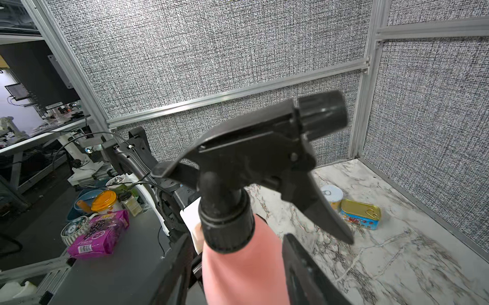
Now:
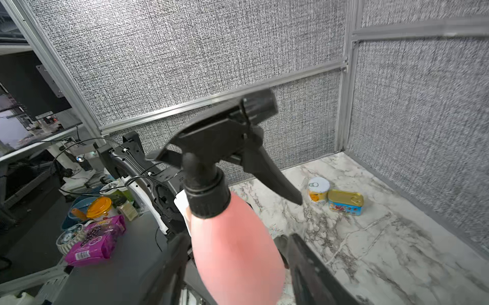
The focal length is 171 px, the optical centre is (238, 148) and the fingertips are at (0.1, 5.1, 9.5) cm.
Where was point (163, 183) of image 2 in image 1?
[168, 192]
